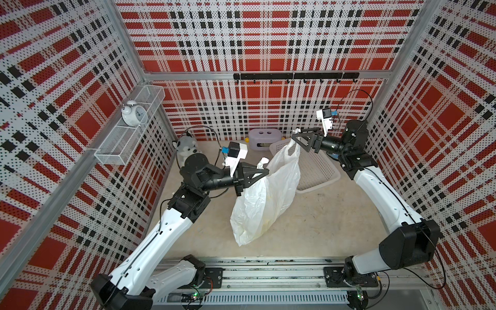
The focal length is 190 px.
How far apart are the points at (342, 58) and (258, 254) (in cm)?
95.9
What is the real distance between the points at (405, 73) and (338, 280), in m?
0.945
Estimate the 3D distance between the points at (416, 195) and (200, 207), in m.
0.881
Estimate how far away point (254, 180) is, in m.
0.552
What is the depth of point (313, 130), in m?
0.707
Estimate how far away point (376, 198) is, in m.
0.502
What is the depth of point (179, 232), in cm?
46.2
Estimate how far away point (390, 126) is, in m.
0.961
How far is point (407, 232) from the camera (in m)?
0.411
